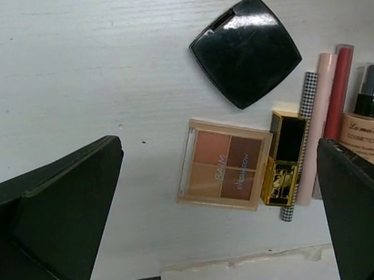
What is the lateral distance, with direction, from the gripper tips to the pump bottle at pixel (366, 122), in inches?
4.4 inches right
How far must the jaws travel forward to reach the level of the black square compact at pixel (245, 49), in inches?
4.6 inches
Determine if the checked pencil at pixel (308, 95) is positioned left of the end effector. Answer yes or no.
no
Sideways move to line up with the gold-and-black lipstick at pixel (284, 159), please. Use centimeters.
4.8 centimeters right
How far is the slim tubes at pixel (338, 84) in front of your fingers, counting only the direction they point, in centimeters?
11.8 centimeters
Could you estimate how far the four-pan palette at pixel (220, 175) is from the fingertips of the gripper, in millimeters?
145 millimeters
